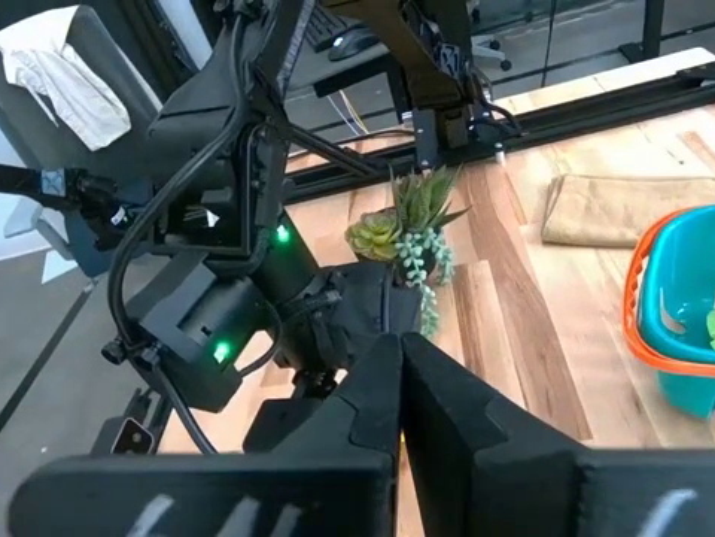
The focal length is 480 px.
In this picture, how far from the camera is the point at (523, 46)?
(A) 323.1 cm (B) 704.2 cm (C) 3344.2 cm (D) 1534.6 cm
A
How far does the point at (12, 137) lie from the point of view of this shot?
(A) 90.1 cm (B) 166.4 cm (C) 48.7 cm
B
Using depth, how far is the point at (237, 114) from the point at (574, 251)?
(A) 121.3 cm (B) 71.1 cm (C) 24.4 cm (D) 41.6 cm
D
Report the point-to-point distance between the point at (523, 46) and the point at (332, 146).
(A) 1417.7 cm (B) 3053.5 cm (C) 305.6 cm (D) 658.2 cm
C
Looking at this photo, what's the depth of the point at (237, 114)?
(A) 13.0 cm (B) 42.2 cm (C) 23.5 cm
C
